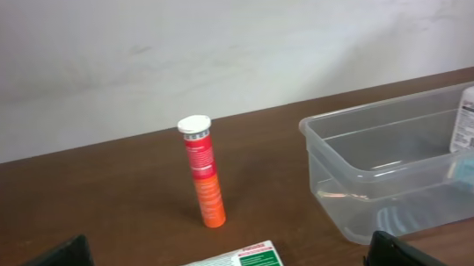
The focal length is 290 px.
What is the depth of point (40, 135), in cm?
58.3
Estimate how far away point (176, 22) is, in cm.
53.7
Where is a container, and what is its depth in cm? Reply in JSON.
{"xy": [396, 186], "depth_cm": 25.2}
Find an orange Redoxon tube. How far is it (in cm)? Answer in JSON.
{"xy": [193, 125], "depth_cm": 28.6}
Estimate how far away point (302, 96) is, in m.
0.655
